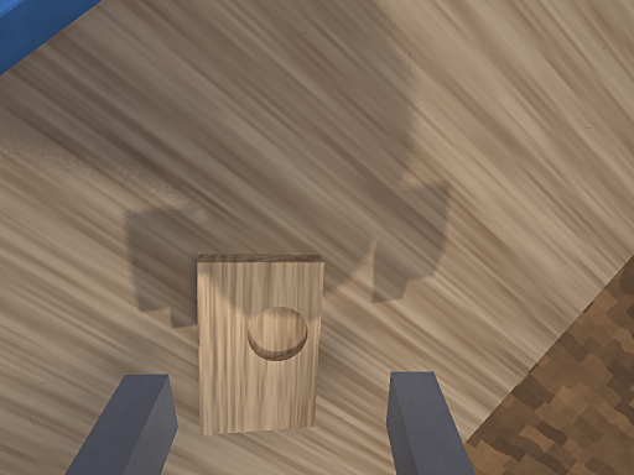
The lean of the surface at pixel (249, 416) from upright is 90 deg.
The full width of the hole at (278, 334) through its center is 2.6 centimeters.
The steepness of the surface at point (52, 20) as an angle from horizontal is 90 deg.
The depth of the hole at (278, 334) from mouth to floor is 0.5 centimeters.
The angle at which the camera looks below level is 73 deg.
